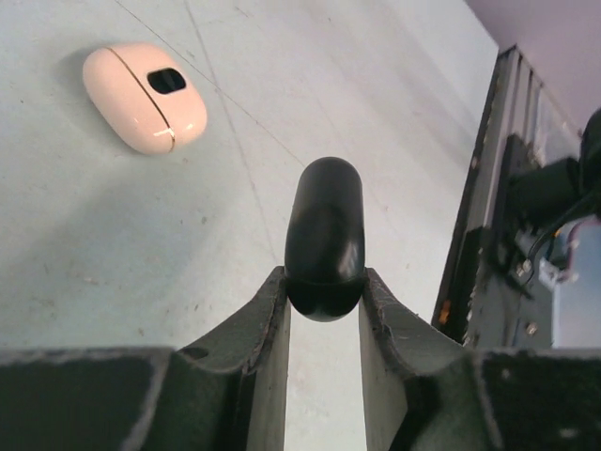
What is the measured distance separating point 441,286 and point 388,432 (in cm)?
26.3

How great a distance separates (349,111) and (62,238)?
0.691ft

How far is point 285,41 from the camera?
0.943ft

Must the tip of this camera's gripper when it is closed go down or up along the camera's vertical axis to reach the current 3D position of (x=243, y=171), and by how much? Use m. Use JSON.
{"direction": "up", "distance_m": 0.049}

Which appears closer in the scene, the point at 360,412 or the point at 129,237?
the point at 129,237

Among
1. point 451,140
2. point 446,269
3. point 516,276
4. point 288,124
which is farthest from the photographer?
point 451,140

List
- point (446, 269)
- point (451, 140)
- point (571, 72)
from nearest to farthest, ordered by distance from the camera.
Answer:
1. point (446, 269)
2. point (451, 140)
3. point (571, 72)

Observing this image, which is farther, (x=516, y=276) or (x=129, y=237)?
(x=516, y=276)

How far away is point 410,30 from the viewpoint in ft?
1.33

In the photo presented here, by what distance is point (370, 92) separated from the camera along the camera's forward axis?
0.33 metres

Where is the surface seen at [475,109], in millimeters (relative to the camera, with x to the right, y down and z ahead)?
(197, -130, 437)

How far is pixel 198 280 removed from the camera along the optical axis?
0.20m

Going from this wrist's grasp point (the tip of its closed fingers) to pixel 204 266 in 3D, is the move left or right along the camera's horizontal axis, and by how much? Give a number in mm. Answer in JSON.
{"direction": "left", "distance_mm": 57}

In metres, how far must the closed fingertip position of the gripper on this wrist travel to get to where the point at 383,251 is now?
0.14

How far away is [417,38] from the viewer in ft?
1.34

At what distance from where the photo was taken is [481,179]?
40.4 centimetres

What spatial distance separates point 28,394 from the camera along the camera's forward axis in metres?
0.03

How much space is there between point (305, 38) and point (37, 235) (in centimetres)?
22.6

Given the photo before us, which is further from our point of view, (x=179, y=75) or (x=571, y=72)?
(x=571, y=72)

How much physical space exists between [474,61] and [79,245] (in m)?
0.48

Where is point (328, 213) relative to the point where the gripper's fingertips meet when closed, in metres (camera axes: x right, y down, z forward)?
(-0.002, -0.022, -0.025)

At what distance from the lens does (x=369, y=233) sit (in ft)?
0.90

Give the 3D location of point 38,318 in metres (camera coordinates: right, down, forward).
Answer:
(-0.097, 0.035, 0.158)

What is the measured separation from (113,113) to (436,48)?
364mm

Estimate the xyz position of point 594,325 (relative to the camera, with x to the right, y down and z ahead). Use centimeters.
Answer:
(33.8, 11.5, 43.2)

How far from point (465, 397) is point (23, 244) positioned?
175 millimetres

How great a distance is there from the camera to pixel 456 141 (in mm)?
388
